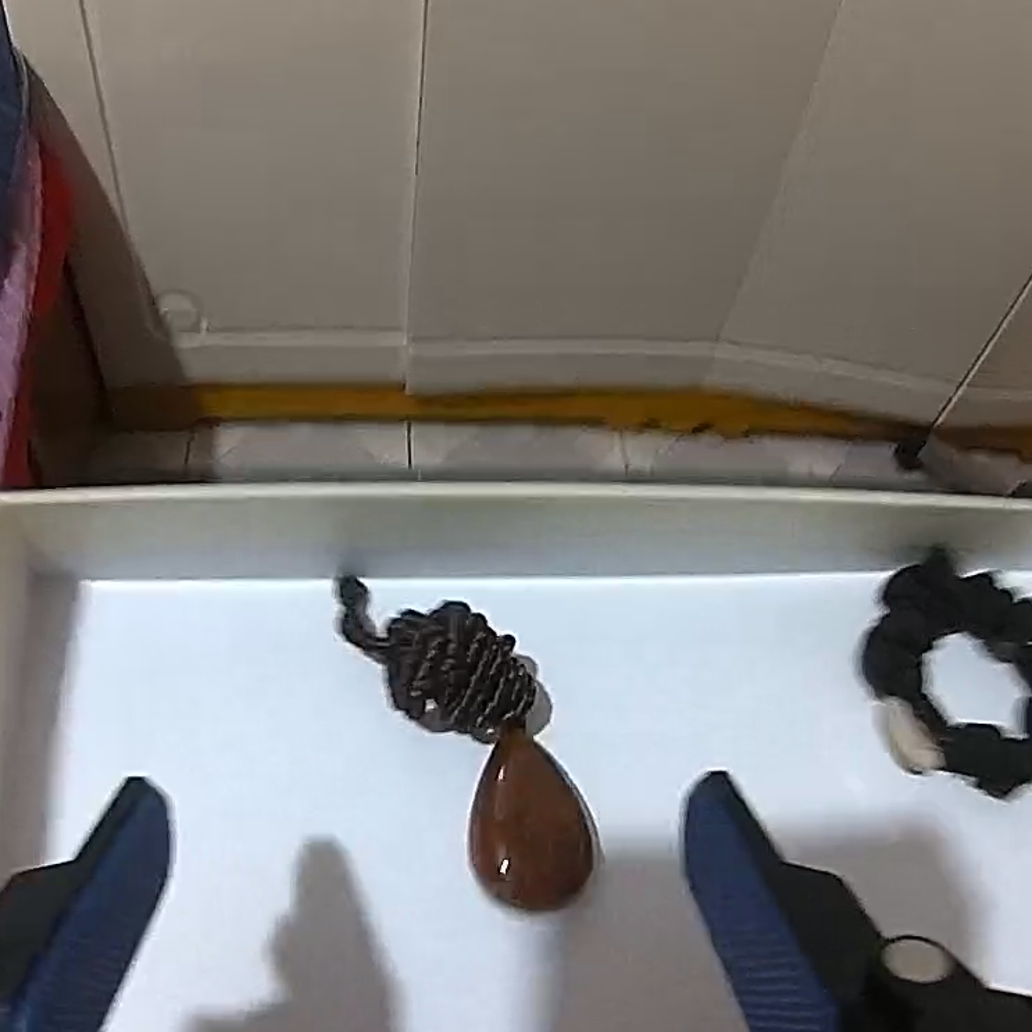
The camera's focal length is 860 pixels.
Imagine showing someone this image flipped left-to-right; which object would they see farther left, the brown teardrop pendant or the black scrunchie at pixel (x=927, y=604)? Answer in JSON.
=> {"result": "the black scrunchie"}
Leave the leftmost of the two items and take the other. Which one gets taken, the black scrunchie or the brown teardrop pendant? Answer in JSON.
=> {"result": "the black scrunchie"}
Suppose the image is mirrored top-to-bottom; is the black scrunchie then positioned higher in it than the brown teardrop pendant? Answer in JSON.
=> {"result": "no"}
